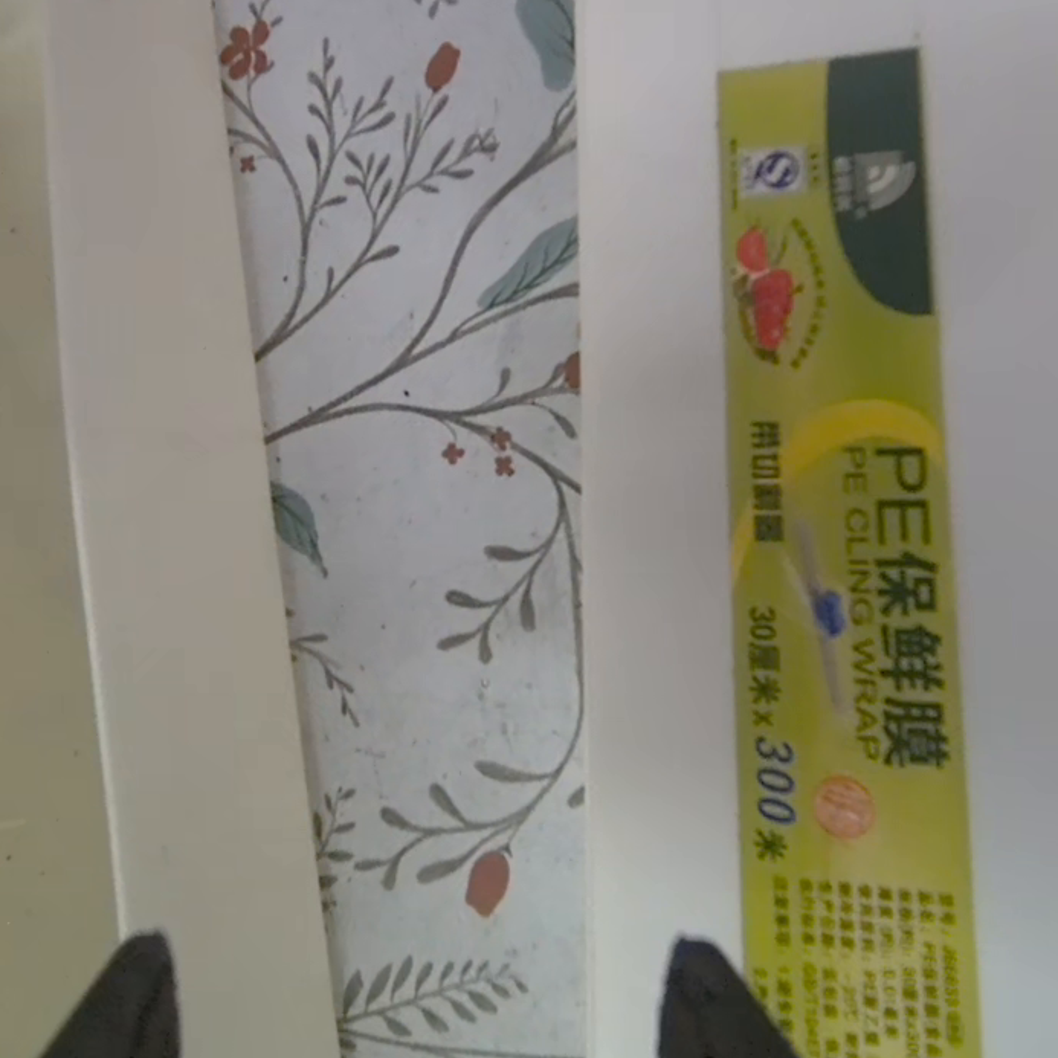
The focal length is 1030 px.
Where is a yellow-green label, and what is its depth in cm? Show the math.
Position in the image: (851, 741)
Edges: (736, 682), (957, 670)
Size in pixels = √((957 − 736)² + (682 − 670)²) = 221 px
True size ≈ 3.0 cm
Depth = focal length × true size / size in pixels = 1030 × 3.0 / 221 = 14.0 cm
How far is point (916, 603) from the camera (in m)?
0.145
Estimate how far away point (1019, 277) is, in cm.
14.8
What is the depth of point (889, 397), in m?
0.150
